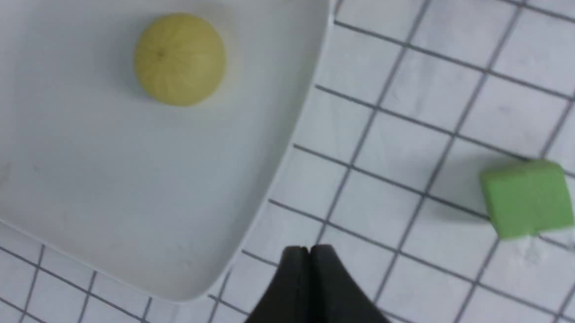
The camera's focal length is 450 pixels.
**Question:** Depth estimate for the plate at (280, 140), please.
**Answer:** Approximately 27.4 cm

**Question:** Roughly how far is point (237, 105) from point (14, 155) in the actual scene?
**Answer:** Approximately 17.5 cm

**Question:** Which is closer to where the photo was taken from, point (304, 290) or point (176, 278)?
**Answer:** Point (304, 290)

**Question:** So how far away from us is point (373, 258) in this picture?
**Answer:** Approximately 28.0 cm

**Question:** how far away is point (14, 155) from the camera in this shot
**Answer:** Approximately 33.0 cm

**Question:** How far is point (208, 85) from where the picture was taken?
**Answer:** Approximately 26.8 cm

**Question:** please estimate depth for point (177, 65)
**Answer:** Approximately 25.4 cm

